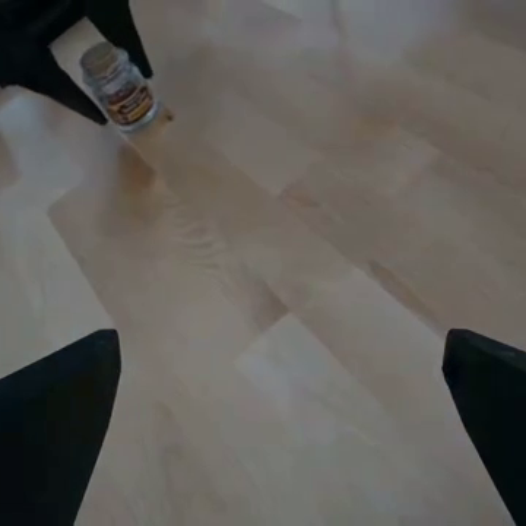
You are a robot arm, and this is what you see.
How far is the jar at (x=114, y=81) displaced sideways from the gripper fingers?
Options: right 104 millimeters | left 104 millimeters
left 104 millimeters
How far forward, along the gripper's axis, is the jar at (x=114, y=81) from the tips of the jaws?
Options: 120 millimeters | 185 millimeters | 444 millimeters | 287 millimeters
287 millimeters
For the hand to aim right at the jar at (x=114, y=81), up or down according to its camera?
Options: up | down
up
